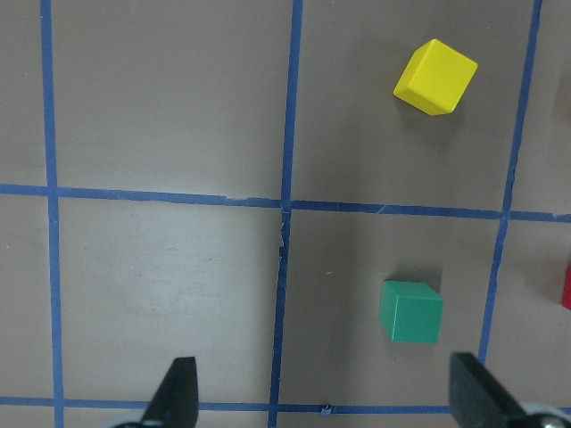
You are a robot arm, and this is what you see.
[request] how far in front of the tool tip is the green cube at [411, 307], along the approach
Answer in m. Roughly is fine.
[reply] Only counting the approach direction, the green cube at [411, 307] is forward of the fingertip plane by 0.25 m.
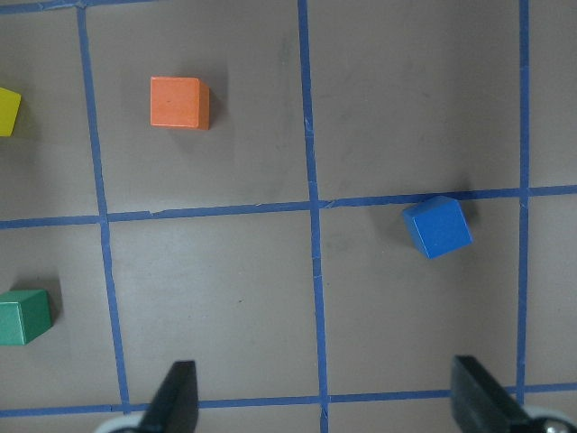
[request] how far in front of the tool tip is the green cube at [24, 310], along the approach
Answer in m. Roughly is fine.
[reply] Only counting the approach direction, the green cube at [24, 310] is forward of the fingertip plane by 0.29 m.
